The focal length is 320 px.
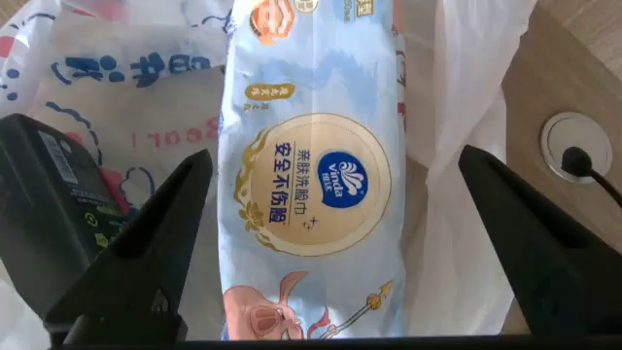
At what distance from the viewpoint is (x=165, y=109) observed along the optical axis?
22.5 centimetres

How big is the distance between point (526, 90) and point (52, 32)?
13.95 inches

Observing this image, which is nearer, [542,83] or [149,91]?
[149,91]

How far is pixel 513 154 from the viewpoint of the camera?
265mm

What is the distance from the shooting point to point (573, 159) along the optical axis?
26.8cm

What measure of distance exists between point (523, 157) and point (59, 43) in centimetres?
34.2

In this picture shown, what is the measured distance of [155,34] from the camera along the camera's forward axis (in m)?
0.213

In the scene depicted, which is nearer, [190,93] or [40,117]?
[40,117]

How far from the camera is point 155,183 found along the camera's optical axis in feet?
0.691

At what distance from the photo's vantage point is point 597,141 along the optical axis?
0.275 metres

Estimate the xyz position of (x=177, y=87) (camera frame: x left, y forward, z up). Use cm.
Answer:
(9.6, 22.9, 6.3)

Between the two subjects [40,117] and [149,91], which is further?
[149,91]

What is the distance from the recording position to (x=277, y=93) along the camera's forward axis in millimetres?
118

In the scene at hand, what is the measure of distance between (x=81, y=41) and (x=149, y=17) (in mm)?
43

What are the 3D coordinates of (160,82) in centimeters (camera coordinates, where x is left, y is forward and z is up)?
(10.8, 22.7, 6.6)

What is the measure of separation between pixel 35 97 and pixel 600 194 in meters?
0.411

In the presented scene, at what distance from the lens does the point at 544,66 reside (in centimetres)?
28.9
